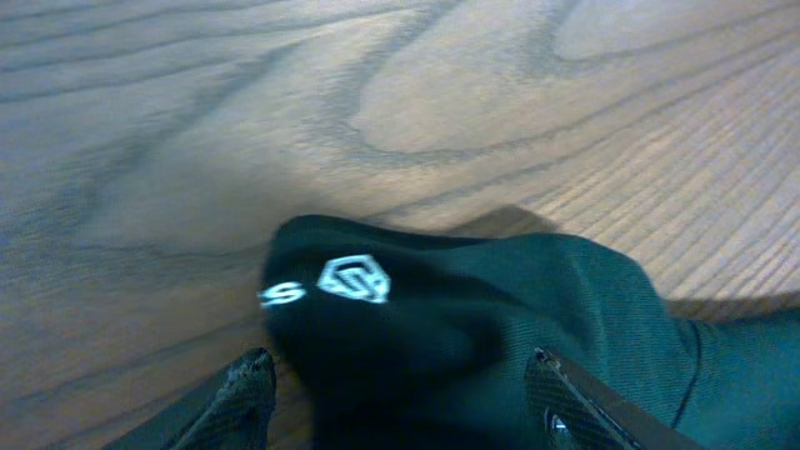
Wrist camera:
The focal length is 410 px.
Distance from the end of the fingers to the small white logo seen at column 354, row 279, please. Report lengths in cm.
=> 2.9 centimeters
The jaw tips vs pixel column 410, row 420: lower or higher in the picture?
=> higher
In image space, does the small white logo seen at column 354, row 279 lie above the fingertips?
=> yes
